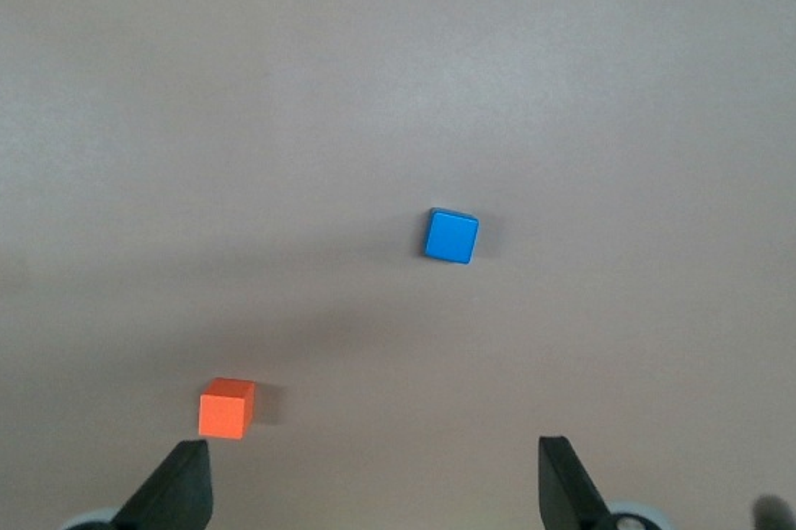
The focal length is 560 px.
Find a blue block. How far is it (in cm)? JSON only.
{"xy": [453, 235], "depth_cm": 60.0}
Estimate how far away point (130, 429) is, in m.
0.680
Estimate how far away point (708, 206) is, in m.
0.647
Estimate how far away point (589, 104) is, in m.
0.626
